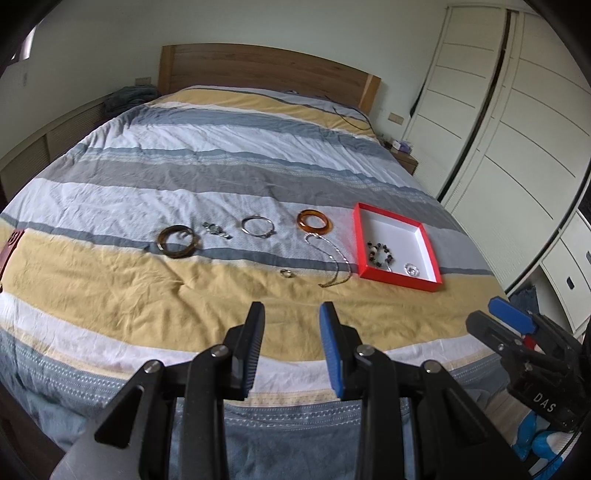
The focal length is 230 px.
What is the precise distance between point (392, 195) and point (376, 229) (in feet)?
0.859

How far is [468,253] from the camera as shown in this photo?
60.2 cm

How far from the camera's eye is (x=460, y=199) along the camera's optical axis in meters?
1.290

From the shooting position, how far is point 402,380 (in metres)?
0.060

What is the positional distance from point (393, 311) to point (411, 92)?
2210 mm

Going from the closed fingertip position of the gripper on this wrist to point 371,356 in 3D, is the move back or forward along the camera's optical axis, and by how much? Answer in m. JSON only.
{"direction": "back", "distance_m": 0.060}

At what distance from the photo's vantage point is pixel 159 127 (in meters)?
0.784

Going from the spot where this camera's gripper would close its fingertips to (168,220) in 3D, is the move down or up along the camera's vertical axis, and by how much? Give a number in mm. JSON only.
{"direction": "up", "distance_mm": 93}

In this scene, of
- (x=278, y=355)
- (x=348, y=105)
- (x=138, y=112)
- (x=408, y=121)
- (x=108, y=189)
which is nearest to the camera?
(x=278, y=355)

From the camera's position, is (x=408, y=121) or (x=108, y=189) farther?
(x=408, y=121)

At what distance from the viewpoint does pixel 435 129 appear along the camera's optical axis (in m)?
1.467

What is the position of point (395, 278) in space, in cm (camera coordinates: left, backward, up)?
(-20.6, -42.0, -6.0)

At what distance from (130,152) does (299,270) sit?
2.285 feet

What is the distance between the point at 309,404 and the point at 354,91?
2068 millimetres

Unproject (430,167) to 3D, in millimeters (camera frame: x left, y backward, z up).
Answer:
(-1168, -1577, 693)

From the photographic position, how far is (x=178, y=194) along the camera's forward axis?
470mm

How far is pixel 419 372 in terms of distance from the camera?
6.1 cm

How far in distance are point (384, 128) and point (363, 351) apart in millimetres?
2315

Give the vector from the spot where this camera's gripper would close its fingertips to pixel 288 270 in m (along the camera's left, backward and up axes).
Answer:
(0.007, -0.266, -0.003)

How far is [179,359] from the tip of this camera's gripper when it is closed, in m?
0.211

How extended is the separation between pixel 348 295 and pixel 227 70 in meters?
1.854

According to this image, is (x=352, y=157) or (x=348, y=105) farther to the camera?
(x=348, y=105)

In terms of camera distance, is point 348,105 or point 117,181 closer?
point 117,181

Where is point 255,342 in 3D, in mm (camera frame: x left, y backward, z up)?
(16, -90, -40)

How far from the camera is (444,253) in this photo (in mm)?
551

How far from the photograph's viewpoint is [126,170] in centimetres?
50.4

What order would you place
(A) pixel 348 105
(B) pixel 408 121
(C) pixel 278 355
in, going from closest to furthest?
1. (C) pixel 278 355
2. (A) pixel 348 105
3. (B) pixel 408 121
